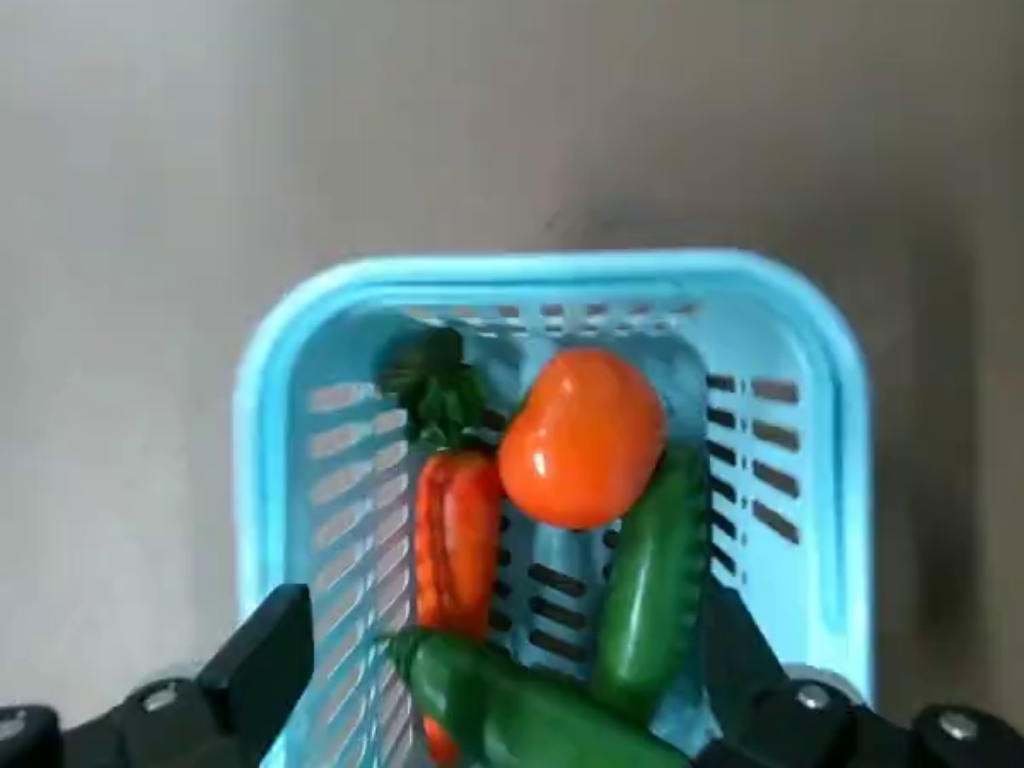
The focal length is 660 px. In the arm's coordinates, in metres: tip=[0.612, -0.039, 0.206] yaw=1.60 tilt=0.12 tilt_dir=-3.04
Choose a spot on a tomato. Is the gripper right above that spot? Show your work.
Tomato: at (582, 439)
Going straight down, the gripper lands at: (532, 490)
Error right in the picture ≈ 0.022 m
Error up in the picture ≈ 0.022 m
Picture right, in the arm's axes = (cos(yaw), sin(yaw)) = (cos(1.60), sin(1.60)) = (-0.029, 1.000)
Picture up, in the arm's axes = (-sin(yaw), cos(yaw)) = (-1.000, -0.029)
Move = error right * picture right + error up * picture up = 0.022 * (-0.029, 1.000) + 0.022 * (-1.000, -0.029) = (-0.023, 0.021) m
Target = tip + move = (0.612, -0.039) + (-0.023, 0.021) = (0.589, -0.018) m
Distance to move = sqrt((-0.023)^2 + 0.021^2) = 0.031 m
Lined up (within 0.02 m)? 0.031 >= 0.02, so no
